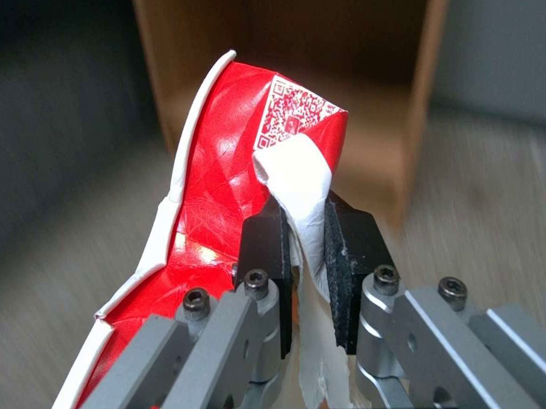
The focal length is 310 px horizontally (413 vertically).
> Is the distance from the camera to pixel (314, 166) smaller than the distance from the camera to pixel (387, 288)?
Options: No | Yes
No
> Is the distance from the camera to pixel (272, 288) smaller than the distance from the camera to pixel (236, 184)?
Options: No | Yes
Yes
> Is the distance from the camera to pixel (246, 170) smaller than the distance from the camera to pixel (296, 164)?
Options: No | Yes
No
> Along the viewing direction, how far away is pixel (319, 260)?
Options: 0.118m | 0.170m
0.118m
